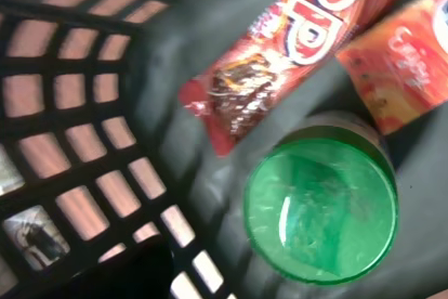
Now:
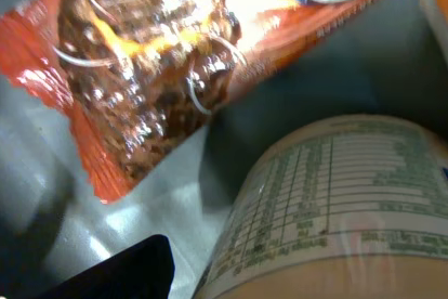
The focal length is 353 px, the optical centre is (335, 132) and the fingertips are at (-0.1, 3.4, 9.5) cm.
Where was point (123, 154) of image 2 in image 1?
[230, 130]
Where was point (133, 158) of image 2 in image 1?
[234, 132]
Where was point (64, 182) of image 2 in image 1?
[198, 154]
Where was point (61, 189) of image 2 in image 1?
[196, 157]
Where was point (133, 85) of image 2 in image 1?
[236, 101]
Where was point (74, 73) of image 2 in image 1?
[214, 99]
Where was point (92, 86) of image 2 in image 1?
[220, 103]
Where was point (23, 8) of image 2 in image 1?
[196, 78]
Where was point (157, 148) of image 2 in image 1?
[245, 127]
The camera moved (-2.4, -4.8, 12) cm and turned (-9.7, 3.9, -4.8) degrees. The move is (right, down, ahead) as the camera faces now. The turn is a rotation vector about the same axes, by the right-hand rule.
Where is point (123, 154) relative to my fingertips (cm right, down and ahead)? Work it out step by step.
In image 1: (230, 130)
Lens distortion: small
Without the rotation = (230, 130) rotated by (9.7, -3.9, 4.8) degrees = (204, 59)
Shift in y = 59 - 154 = -95 px
Pixels from centre = 59 - 132 = -73 px
Depth = (focal length · move down - pixels from centre · move ahead) / shift = (353 · (-4.8) - (-73) · 12) / (-95) = (-1694.4 - (-876)) / (-95) = -818.4 / (-95) = 8.6 cm
Right of the camera = (x - centre x) · depth / focal length = (123 - 335) · 8.6 / 353 = -5.2 cm
Down from the camera = (y - centre y) · depth / focal length = (154 - 132) · 8.6 / 353 = 0.5 cm
From the fingertips = (right, down, depth) - fingertips = (-5.2, 0.5, 8.6) - (-0.1, 3.4, 9.5) = (-5.1, -2.9, -0.9) cm
If I closed now, would that point be between the fingertips? no
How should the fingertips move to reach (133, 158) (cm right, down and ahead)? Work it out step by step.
In image 1: (234, 132)
Lens distortion: small
Without the rotation = (234, 132) rotated by (9.7, -3.9, 4.8) degrees = (208, 61)
Shift in y = 61 - 158 = -97 px
Pixels from centre = 61 - 132 = -71 px
Depth = (focal length · move down - pixels from centre · move ahead) / shift = (353 · (-4.8) - (-71) · 12) / (-97) = (-1694.4 - (-852)) / (-97) = -842.4 / (-97) = 8.7 cm
Right of the camera = (x - centre x) · depth / focal length = (133 - 335) · 8.7 / 353 = -5.0 cm
Down from the camera = (y - centre y) · depth / focal length = (158 - 132) · 8.7 / 353 = 0.6 cm
From the fingertips = (right, down, depth) - fingertips = (-5.0, 0.6, 8.7) - (-0.1, 3.4, 9.5) = (-4.9, -2.8, -0.8) cm
If I closed now, would that point be between the fingertips? no
